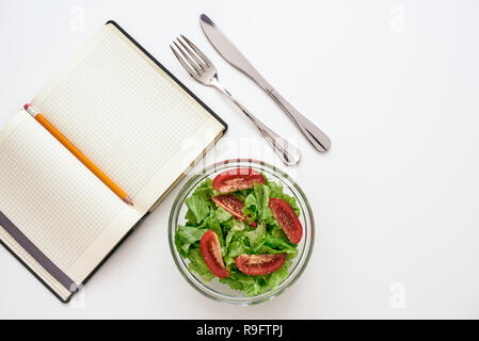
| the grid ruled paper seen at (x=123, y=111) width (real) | 141mm |
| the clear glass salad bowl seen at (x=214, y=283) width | 179mm |
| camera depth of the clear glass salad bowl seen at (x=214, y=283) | 802mm |
